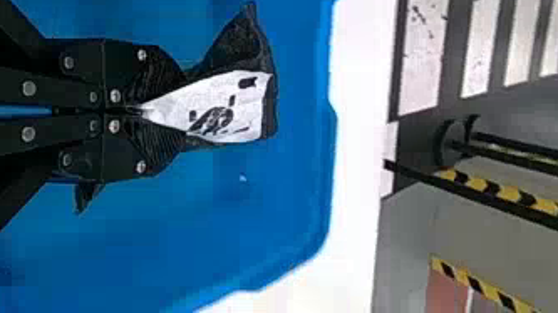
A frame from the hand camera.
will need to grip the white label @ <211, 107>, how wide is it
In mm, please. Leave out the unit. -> 30
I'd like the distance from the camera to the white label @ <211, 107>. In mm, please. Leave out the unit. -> 177
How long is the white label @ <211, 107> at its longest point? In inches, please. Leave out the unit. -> 2.4
